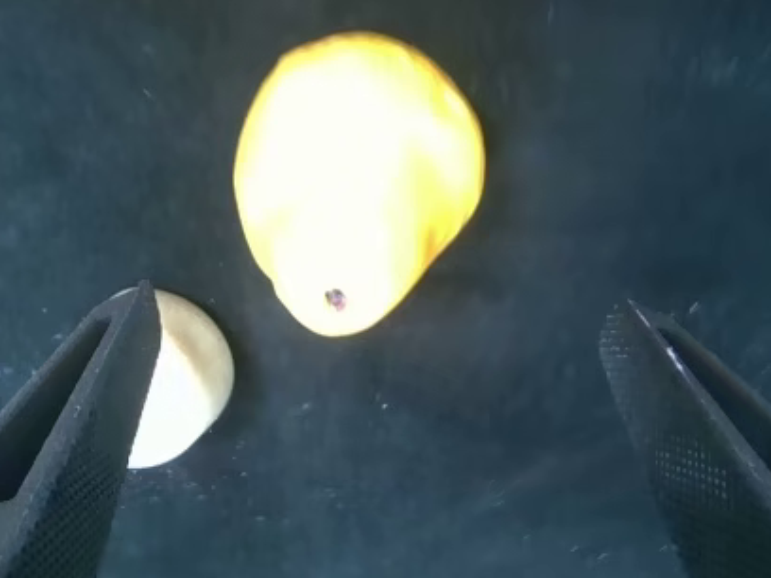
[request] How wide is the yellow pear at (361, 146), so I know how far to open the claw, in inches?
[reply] about 2.3 in
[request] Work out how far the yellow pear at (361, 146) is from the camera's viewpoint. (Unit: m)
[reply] about 0.139 m
